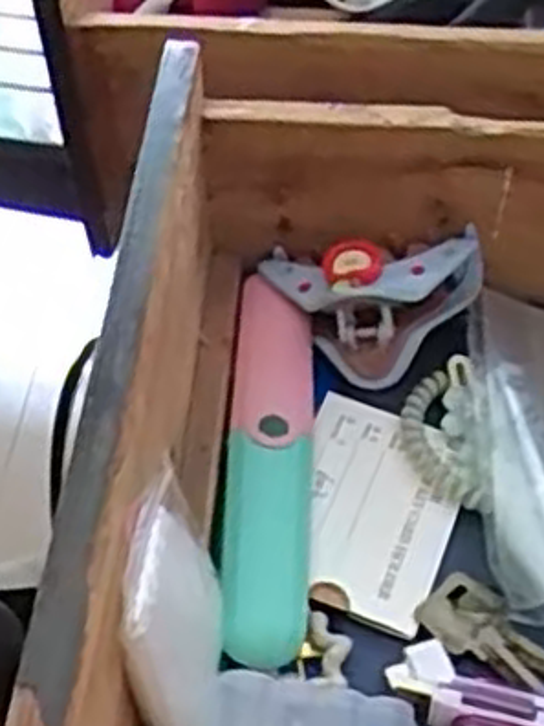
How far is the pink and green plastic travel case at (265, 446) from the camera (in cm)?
41.3
